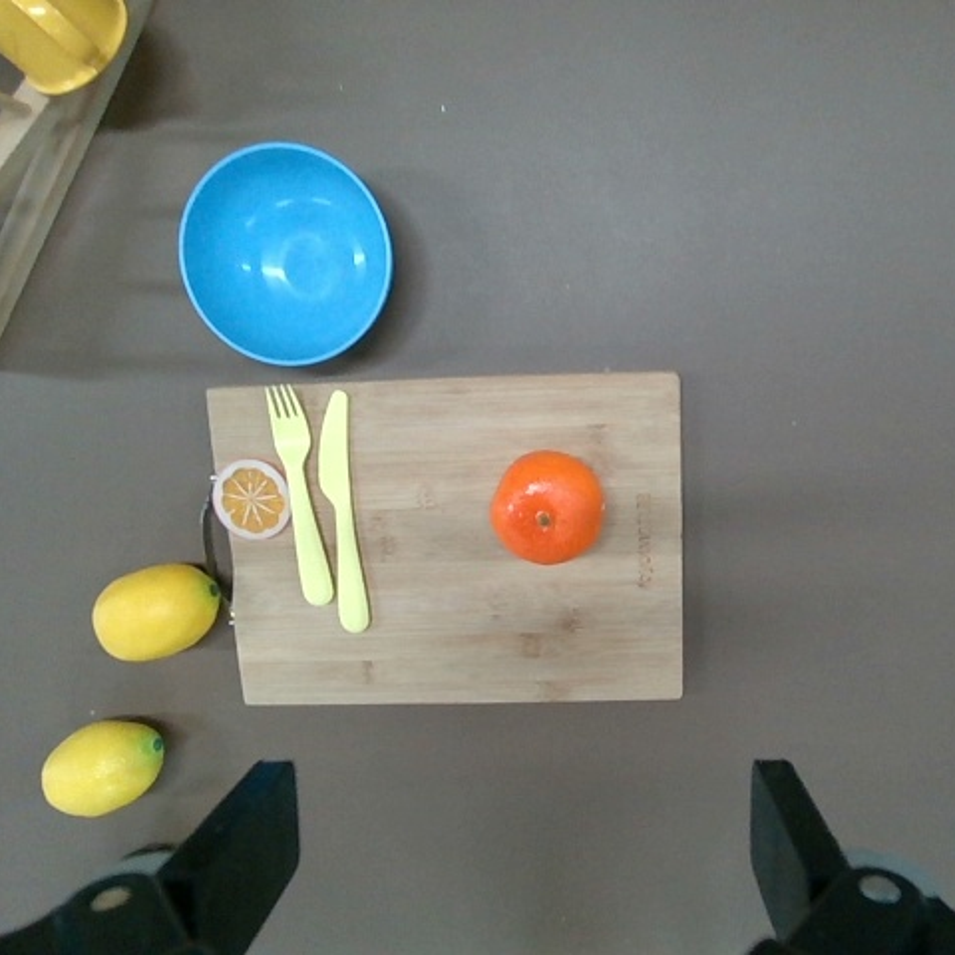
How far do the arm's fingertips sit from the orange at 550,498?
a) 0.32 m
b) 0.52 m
a) 0.32 m
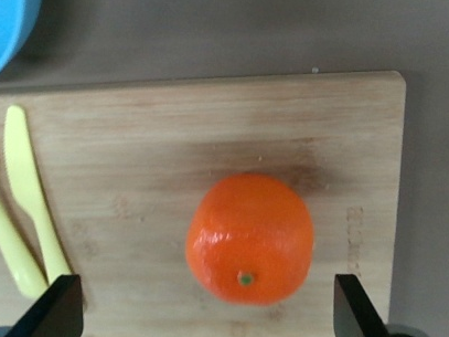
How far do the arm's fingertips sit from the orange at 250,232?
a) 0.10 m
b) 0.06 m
b) 0.06 m
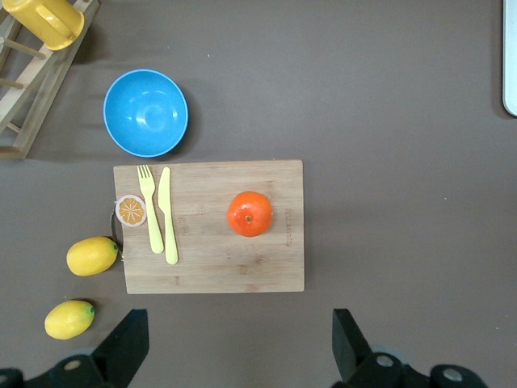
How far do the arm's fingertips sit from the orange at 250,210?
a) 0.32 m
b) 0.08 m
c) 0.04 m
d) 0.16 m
a) 0.32 m
